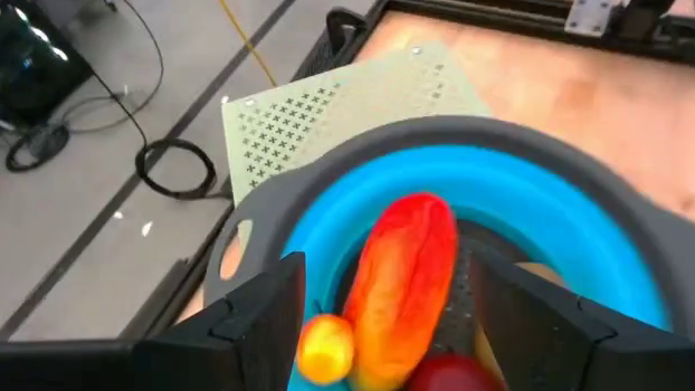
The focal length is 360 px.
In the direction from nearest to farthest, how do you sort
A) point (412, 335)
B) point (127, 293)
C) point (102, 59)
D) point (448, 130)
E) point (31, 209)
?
point (412, 335) < point (448, 130) < point (127, 293) < point (31, 209) < point (102, 59)

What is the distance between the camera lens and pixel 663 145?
16.95 inches

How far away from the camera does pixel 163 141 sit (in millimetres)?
1484

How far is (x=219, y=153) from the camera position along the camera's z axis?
5.395 ft

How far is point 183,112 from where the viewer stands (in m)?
1.819

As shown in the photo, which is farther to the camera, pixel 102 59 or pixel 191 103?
pixel 102 59

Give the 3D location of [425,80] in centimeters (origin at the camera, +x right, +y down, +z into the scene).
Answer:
(7.3, -10.8, 34.0)

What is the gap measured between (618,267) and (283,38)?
7.067ft

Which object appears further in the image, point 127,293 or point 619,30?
point 127,293

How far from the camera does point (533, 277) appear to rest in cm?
8.4

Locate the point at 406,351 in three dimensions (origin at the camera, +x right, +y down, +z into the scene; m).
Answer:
(0.029, 0.077, 0.176)

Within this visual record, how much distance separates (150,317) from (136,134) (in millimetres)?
1645

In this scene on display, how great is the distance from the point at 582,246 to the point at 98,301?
5.298 ft

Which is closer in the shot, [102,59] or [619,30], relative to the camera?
[619,30]

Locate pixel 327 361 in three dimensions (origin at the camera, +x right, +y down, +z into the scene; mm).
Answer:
(-9, 76, 165)

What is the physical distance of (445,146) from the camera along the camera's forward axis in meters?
0.217

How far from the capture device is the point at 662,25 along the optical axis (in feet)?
1.597

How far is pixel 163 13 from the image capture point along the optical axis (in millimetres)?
2306

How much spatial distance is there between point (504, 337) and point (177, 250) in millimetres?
1508

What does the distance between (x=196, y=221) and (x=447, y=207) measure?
1422 millimetres

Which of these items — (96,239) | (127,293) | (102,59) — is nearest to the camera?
(127,293)

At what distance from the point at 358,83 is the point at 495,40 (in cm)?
33.2

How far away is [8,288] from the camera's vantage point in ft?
4.736
